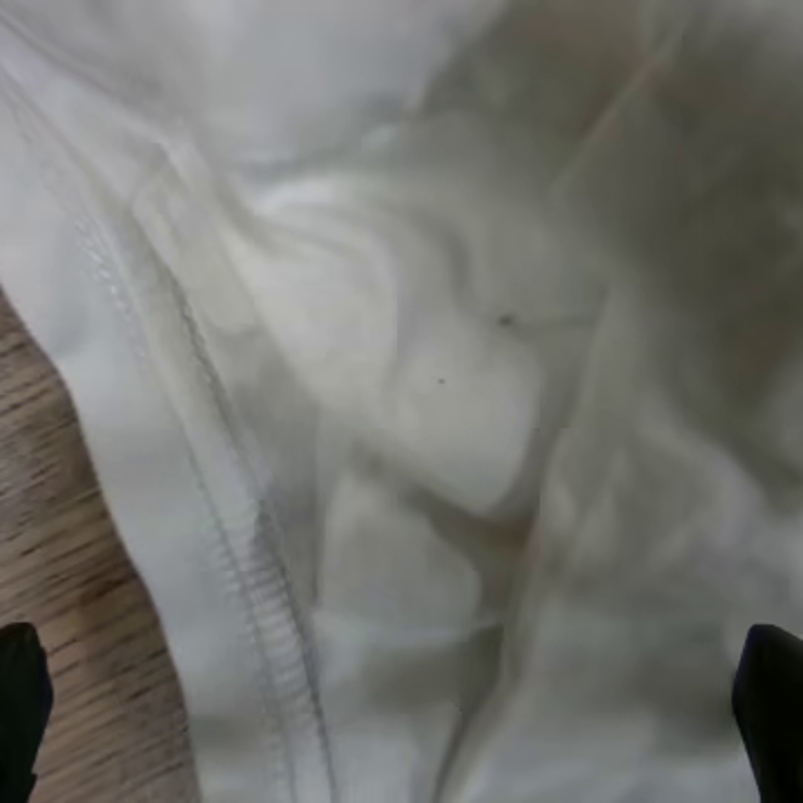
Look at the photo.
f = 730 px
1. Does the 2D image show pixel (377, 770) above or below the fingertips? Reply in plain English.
Pixel (377, 770) appears below the fingertips in the 2D image.
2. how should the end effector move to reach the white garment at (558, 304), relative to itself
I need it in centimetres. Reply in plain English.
2.5 cm to the right, 3.7 cm up and 3.5 cm forward in the gripper frame.
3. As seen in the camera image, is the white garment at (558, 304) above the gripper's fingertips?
Yes.
